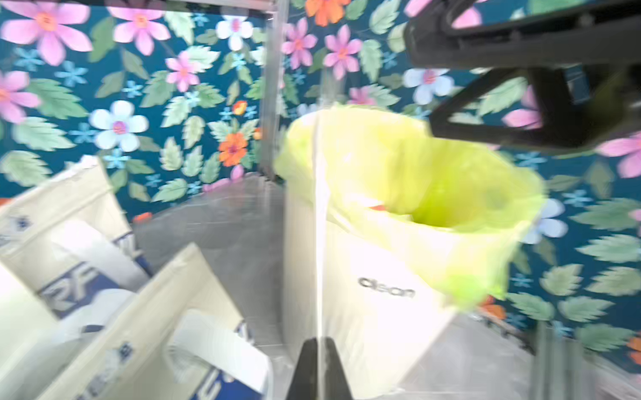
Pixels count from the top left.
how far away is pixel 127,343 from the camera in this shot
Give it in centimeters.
17.9 centimeters
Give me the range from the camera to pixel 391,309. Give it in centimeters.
27.6 centimeters
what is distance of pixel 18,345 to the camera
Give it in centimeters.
22.3 centimeters
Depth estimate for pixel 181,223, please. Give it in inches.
24.0 inches
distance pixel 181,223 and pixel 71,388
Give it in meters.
0.486 meters
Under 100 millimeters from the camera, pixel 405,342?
no
